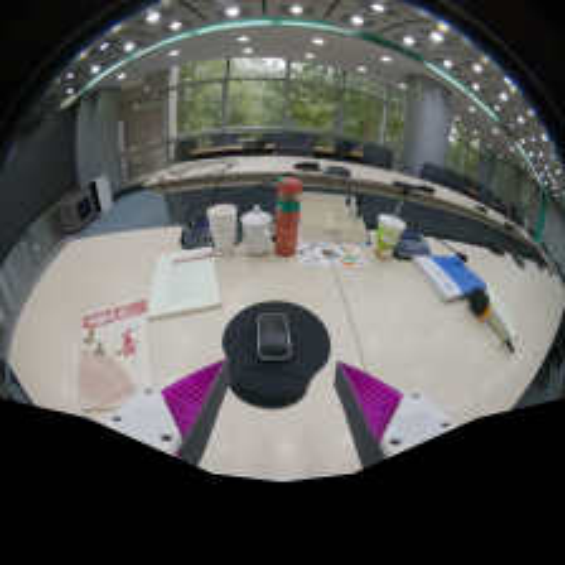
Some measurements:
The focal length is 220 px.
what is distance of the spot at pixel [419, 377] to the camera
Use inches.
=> 13.9 in
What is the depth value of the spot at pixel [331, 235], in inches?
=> 28.2 in
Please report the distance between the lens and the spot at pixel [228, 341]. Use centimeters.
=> 41.0 cm
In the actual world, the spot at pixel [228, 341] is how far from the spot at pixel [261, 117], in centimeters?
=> 512.3 cm
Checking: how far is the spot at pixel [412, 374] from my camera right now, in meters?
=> 0.359 m
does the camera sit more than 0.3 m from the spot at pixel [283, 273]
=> yes
